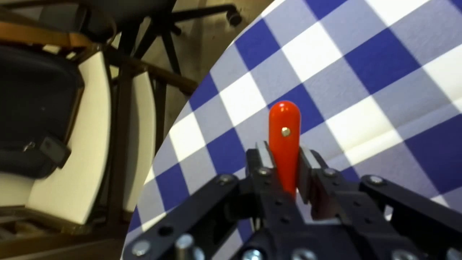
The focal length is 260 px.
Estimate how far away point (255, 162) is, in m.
0.144
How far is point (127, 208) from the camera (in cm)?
77.8
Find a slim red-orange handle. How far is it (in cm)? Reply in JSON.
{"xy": [284, 112], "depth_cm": 14.6}
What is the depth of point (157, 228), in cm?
8.9
